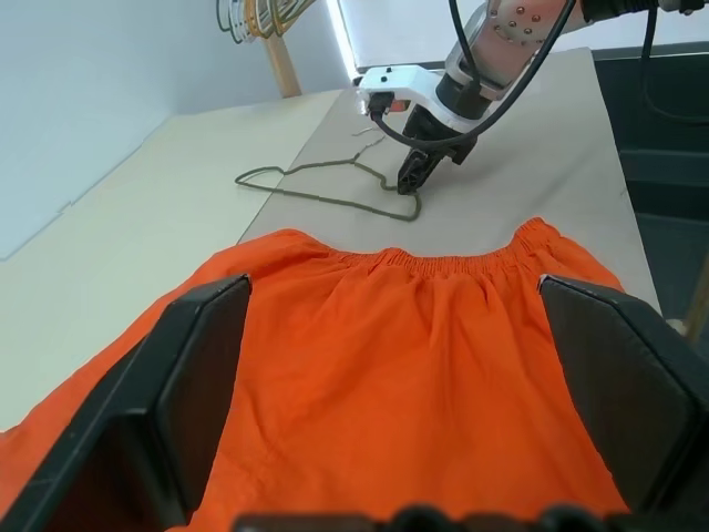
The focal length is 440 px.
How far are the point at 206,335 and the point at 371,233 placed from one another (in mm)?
383

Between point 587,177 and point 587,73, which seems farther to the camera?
point 587,73

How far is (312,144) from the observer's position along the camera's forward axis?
0.650m

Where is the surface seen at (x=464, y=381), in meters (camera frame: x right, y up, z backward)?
(0.070, -0.073, -0.272)

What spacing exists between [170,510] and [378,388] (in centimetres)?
22.6

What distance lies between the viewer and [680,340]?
0.068 metres

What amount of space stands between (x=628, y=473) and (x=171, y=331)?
0.262 ft

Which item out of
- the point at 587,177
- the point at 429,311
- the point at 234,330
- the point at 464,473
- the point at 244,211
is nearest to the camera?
the point at 234,330

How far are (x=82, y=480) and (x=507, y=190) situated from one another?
435mm

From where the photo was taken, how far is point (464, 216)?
42.6cm

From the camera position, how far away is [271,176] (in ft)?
2.004

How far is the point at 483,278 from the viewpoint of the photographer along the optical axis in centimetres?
33.2

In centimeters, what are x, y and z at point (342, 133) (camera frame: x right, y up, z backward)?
(-1.4, 19.3, -65.2)

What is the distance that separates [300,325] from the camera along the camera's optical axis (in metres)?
0.348

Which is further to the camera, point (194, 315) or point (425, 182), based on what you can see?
point (425, 182)

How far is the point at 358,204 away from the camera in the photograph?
1.622 feet

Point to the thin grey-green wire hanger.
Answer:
(320, 187)

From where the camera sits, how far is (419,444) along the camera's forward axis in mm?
255
